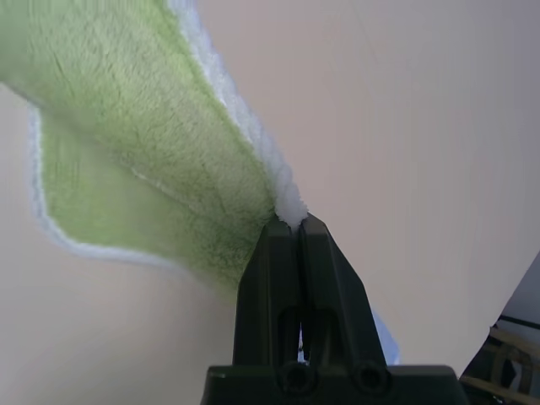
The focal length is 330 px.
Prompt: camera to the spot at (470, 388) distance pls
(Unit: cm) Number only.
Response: 117.9

